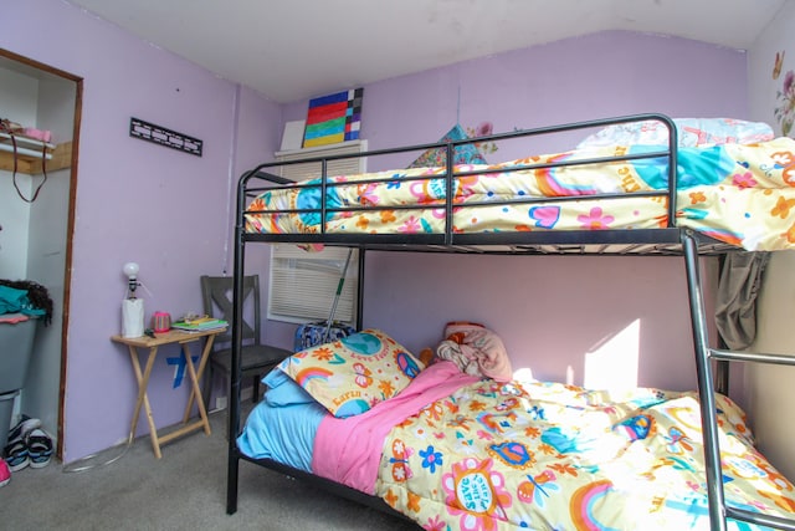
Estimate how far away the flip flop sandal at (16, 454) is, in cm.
213.3
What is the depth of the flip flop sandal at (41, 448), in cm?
218.2
